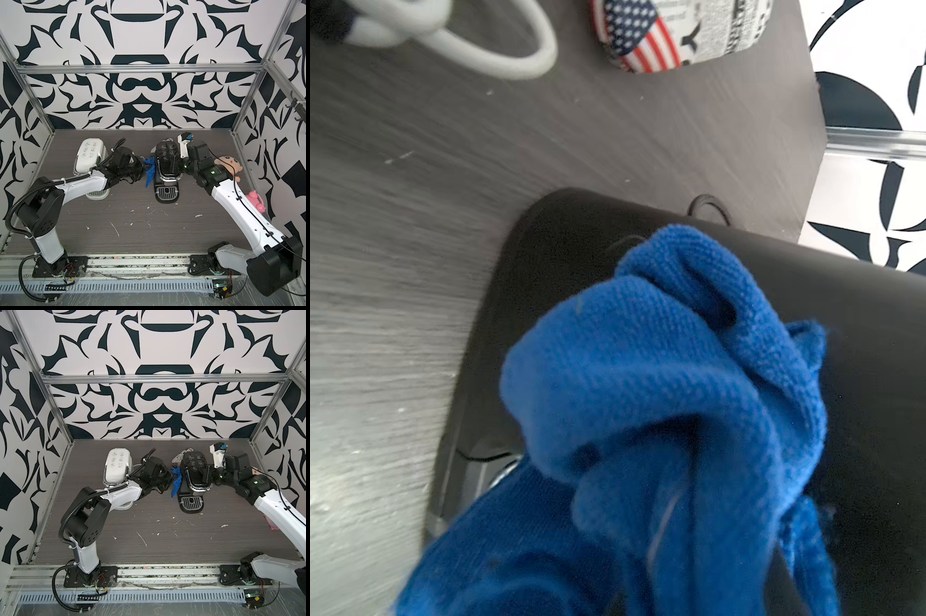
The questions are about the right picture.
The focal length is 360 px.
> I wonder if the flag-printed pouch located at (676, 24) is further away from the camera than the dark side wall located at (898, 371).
yes
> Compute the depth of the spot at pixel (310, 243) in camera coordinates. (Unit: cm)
The depth is 13.7cm.
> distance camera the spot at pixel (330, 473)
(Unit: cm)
It's roughly 16.1cm from the lens.
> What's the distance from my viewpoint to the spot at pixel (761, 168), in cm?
About 37.9cm from the camera.
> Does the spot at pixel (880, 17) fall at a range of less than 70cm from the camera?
yes
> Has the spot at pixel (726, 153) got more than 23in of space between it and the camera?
no
